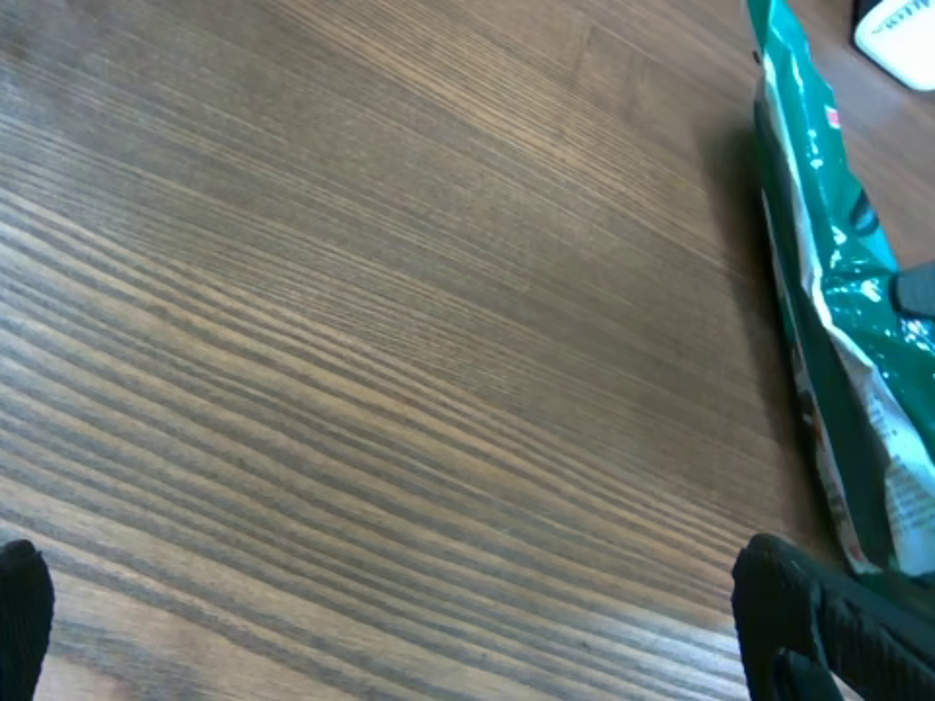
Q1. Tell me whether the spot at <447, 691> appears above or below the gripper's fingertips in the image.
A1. Below

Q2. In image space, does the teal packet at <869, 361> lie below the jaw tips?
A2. No

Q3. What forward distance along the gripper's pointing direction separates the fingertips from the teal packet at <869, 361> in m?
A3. About 0.170m

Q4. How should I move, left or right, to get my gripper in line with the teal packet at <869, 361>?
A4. Right

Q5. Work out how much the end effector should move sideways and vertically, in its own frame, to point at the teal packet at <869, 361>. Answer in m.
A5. 0.200m to the right, then 0.050m down

